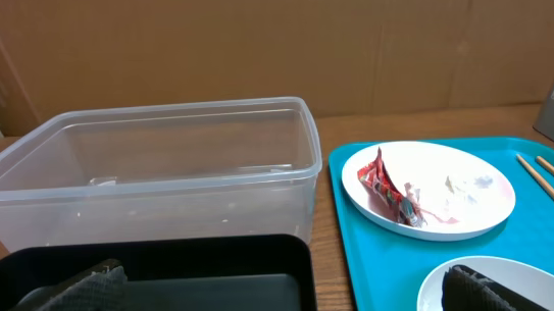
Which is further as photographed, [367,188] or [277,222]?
[367,188]

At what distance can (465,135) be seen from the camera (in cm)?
51.6

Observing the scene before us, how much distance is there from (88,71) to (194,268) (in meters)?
0.458

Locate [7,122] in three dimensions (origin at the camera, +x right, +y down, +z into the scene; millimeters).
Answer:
(-517, -63, 647)

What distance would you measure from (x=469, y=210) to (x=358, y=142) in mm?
204

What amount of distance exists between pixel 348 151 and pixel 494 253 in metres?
0.218

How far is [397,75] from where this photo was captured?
580 mm

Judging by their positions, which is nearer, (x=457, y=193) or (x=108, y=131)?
(x=457, y=193)

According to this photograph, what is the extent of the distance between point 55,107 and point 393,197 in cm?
61.9

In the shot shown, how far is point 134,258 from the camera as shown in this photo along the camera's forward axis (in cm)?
28.8

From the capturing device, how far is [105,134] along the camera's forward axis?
1.415ft

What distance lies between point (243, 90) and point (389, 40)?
0.862ft

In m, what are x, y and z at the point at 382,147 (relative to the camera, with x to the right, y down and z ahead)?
(0.143, -0.011, 0.446)

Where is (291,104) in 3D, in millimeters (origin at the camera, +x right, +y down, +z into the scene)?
(18, -63, 414)

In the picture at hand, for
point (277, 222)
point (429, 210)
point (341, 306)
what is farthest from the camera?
point (429, 210)

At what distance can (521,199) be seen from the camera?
366mm

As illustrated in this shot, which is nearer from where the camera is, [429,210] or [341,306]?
[341,306]

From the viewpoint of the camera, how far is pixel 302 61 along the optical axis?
22.34 inches

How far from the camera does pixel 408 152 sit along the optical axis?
0.444 m

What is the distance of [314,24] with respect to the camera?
537mm

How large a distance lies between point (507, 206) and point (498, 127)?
254mm

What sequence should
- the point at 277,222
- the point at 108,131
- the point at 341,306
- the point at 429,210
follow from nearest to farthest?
the point at 341,306, the point at 277,222, the point at 429,210, the point at 108,131

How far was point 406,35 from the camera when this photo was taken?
0.544m
